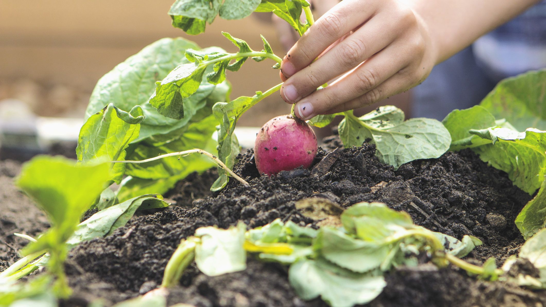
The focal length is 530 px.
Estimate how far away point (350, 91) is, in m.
0.26
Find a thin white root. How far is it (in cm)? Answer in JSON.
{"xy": [187, 153], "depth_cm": 26.3}
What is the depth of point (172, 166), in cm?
34.3
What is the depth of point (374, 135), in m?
0.29
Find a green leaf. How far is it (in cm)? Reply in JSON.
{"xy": [143, 86], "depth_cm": 32.6}
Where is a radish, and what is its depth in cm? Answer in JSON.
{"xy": [284, 145], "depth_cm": 26.5}
